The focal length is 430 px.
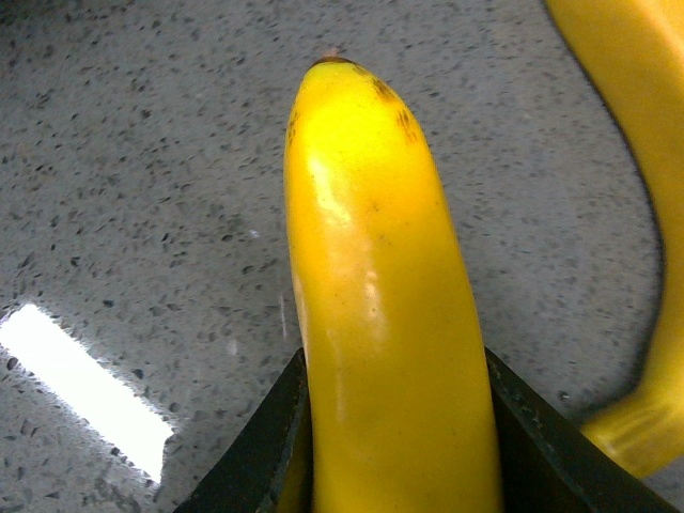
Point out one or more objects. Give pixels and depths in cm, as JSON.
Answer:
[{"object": "yellow banana", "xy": [379, 321], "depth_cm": 7.1}]

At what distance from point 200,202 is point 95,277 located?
0.032 meters

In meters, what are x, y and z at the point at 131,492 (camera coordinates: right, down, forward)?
(-0.049, 0.053, 0.097)

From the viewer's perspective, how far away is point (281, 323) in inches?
4.47

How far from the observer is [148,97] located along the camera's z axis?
4.73 inches

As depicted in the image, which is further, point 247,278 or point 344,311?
point 247,278

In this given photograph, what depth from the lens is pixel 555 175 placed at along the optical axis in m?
0.143

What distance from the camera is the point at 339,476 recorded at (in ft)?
0.234

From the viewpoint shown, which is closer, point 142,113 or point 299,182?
point 299,182

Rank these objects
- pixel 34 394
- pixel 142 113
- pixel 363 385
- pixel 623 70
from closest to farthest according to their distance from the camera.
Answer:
pixel 363 385 → pixel 34 394 → pixel 142 113 → pixel 623 70

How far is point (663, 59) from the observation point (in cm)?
13.0

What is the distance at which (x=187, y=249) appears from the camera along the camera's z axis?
0.113 metres

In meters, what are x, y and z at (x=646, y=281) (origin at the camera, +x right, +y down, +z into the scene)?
(0.100, 0.007, 0.139)

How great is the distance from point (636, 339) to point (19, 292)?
0.175 m

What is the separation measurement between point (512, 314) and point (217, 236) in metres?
0.089

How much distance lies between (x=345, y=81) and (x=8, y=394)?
0.339 feet

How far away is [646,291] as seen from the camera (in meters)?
0.138

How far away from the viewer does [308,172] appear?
0.260 feet
